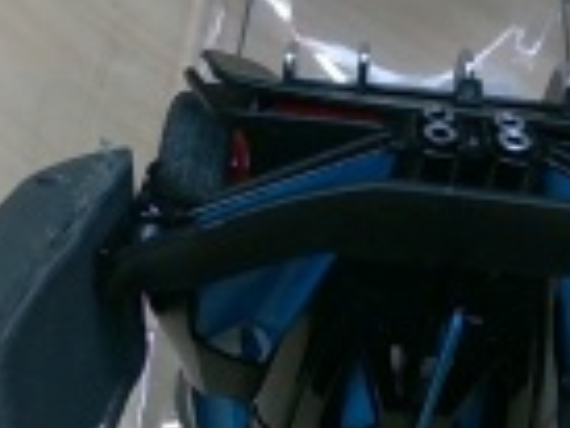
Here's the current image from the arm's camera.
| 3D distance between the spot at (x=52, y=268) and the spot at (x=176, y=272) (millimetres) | 13 |
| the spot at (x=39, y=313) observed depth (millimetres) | 74 |
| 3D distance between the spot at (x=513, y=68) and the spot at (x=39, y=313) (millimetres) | 221 |
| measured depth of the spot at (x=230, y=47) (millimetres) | 279 |
